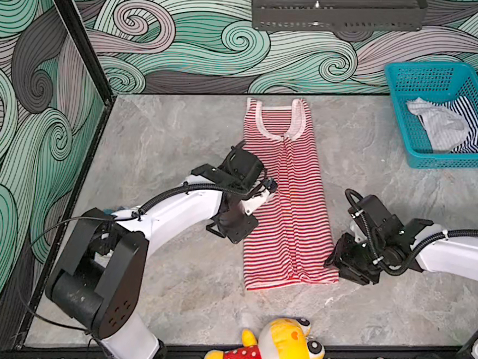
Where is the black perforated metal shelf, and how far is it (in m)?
(391, 4), 0.970 m
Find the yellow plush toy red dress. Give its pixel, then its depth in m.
(284, 349), 0.717 m
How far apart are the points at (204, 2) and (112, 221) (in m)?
0.701
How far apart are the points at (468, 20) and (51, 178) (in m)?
1.162
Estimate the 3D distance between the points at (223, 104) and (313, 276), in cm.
58.6
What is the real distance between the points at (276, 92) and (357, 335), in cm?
72.6
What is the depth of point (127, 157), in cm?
108.6
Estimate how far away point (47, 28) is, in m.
0.970
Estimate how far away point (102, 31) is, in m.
1.101
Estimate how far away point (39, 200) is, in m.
0.937
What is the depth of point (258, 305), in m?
0.840
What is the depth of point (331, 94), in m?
1.254
